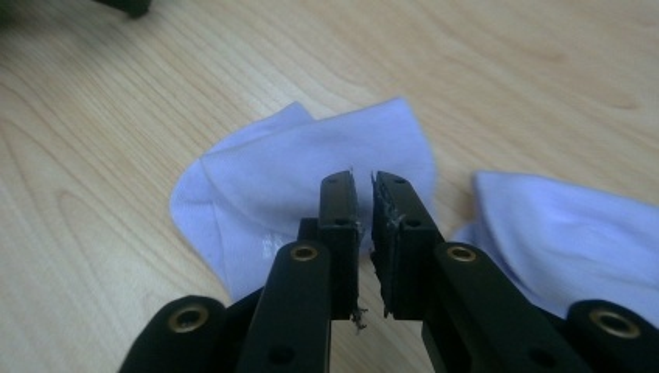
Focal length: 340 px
what depth is the sock at [297, 163] at
Approximately 11.3 centimetres.
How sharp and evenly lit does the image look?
The image is a little soft and grainy, with darker areas toward the edges.
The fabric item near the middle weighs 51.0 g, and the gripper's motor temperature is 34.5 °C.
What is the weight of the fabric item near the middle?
The fabric item near the middle weighs 51.0 g.
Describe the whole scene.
A black two-fingered gripper reaches in from the bottom of the view, its fingers close together. Beyond it lie two pale lavender pieces of fabric that look like socks, one near the middle and one at the right. A dark object is just visible at the top left.
Distance of the spot at pixel [184, 109] from the lens?
Approximately 15.8 centimetres.
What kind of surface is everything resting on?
A light wood-grain surface
Tell me if the spot at pixel [258, 117] is beyond 7 centimetres from the camera.
Yes.
